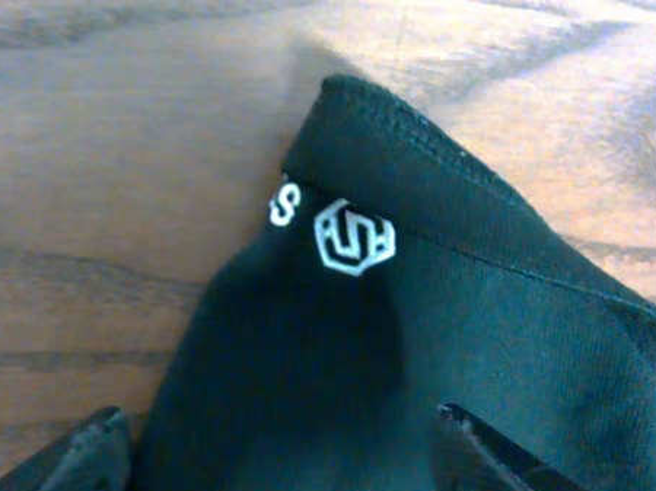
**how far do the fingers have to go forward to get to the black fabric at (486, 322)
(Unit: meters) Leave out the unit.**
0.030

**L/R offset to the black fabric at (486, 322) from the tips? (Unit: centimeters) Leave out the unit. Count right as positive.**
+5.3

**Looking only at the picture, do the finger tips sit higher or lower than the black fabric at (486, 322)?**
lower

